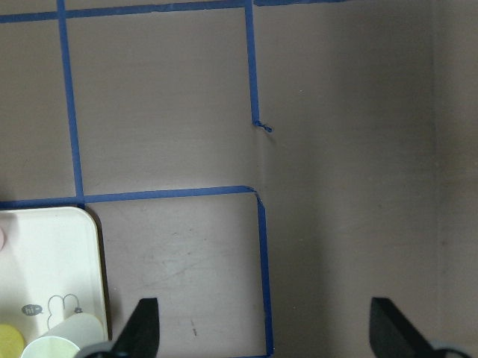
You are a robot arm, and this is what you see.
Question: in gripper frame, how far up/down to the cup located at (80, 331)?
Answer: Down by 15.7 centimeters

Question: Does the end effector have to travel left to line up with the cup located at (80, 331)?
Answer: Yes

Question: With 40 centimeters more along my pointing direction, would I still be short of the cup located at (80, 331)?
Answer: No

